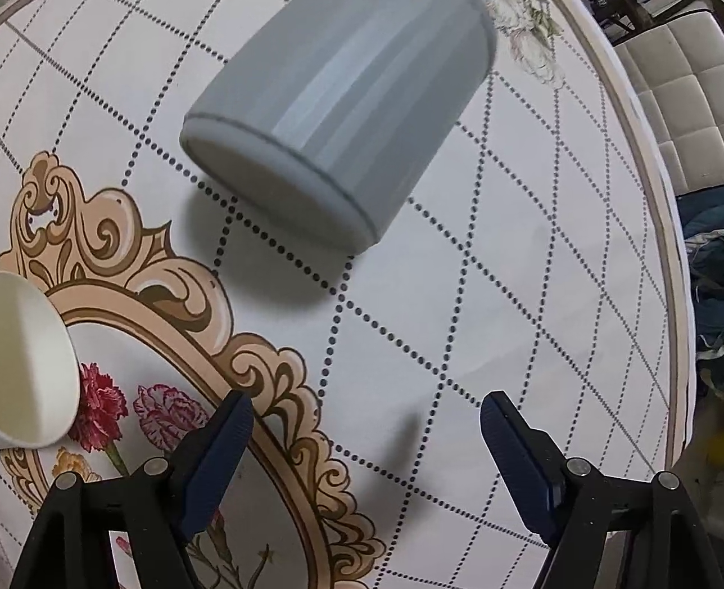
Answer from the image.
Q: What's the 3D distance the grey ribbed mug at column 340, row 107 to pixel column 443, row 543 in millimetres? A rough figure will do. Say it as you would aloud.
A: two hundred twenty-nine millimetres
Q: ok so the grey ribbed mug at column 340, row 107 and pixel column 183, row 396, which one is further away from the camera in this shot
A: pixel column 183, row 396
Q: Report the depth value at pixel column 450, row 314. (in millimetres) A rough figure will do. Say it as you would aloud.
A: one hundred sixty-nine millimetres
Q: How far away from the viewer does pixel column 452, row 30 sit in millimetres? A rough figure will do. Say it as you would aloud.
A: eighty-four millimetres
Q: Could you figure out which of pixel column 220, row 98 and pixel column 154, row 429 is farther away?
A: pixel column 154, row 429
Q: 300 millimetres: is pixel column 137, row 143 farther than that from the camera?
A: no
